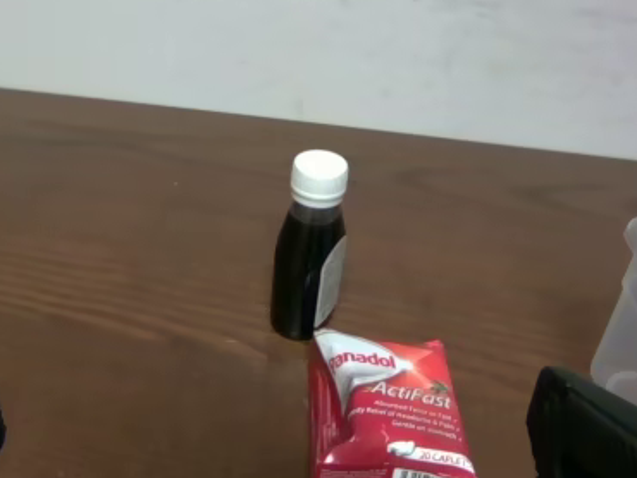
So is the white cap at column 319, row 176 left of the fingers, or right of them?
Right.
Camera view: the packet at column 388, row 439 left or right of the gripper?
Right.
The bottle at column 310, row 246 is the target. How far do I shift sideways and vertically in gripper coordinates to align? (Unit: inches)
1.3 inches to the right and 3.4 inches down.
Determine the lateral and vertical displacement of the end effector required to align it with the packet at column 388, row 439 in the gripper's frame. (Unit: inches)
2.3 inches to the right and 4.9 inches down.
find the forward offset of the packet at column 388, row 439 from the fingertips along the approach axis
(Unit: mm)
99 millimetres.
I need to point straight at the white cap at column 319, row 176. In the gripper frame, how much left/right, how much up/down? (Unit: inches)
1.4 inches to the right and 1.7 inches down.
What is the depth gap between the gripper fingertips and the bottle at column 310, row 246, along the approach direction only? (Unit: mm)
197 millimetres.
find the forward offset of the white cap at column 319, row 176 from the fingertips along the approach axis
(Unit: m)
0.197 metres.
